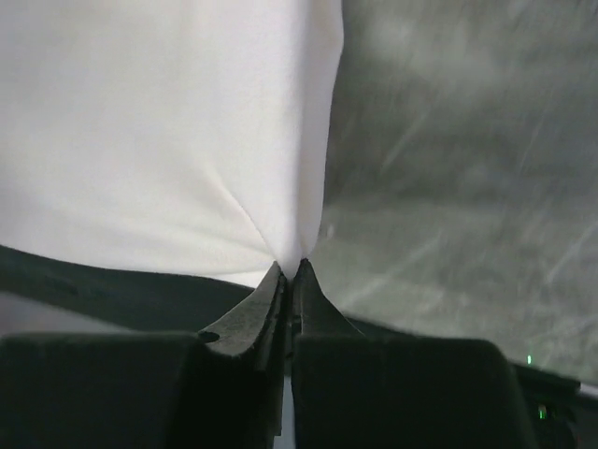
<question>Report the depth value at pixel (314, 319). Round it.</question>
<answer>9 cm</answer>
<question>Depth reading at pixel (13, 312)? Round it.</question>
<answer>39 cm</answer>
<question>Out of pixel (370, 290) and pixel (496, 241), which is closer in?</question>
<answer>Pixel (496, 241)</answer>
